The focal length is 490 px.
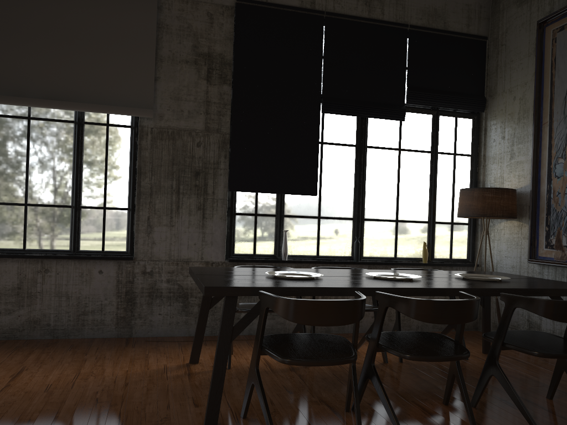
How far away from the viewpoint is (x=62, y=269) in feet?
19.3

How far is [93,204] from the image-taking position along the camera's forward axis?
19.9ft

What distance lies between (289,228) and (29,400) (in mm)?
3774

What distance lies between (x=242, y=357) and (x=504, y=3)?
6.15 m

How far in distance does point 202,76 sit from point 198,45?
39 cm

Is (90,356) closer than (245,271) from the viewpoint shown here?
No

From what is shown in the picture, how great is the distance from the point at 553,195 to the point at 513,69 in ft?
6.57

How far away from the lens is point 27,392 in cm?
405

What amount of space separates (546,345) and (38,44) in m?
6.15

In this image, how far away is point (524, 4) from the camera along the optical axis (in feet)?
21.9

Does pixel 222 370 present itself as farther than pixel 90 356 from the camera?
No

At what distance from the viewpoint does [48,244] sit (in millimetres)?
5948

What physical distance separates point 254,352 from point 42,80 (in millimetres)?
4356

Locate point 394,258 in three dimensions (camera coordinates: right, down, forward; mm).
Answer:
(1607, 440, 7104)

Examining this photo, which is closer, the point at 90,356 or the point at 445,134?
the point at 90,356

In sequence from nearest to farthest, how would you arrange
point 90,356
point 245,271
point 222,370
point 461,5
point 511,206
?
point 222,370 < point 245,271 < point 90,356 < point 511,206 < point 461,5

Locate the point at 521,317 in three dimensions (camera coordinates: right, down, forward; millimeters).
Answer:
(3162, 1192, 6525)

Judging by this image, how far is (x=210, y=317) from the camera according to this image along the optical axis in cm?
635

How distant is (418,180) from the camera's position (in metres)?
7.20

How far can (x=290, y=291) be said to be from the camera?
12.1 feet

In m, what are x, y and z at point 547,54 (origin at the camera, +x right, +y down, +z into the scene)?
(3.32, -2.19, 6.17)

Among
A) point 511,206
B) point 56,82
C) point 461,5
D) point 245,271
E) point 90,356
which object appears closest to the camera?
point 245,271

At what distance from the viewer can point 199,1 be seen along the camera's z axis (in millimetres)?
6264
